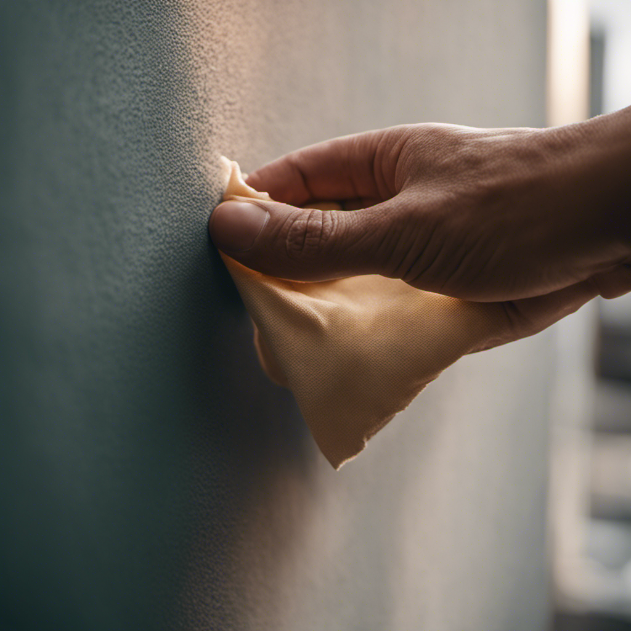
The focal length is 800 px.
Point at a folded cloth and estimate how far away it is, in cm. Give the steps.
Pixel: (352, 341)
Opposite edges: (221, 256), (436, 376)
Apparent size = √((436 − 221)² + (376 − 256)²) = 246 px
Actual size ≈ 8.5 cm
Distance = focal length × actual size / apparent size = 800 × 8.5 / 246 = 27.6 cm
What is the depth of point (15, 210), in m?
0.213
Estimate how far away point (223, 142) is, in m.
0.288
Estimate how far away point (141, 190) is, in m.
0.251
